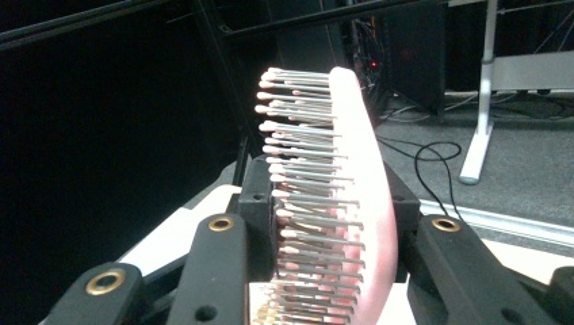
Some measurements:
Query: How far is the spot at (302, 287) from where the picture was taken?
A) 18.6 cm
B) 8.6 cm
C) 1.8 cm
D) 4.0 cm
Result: B
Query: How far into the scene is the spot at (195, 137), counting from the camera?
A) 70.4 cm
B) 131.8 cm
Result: B
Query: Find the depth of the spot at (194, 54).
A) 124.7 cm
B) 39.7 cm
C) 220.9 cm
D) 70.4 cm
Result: A
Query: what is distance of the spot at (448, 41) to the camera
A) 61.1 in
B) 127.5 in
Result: A
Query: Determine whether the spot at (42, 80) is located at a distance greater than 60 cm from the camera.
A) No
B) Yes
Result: B
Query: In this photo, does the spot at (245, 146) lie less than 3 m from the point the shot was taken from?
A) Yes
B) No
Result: A
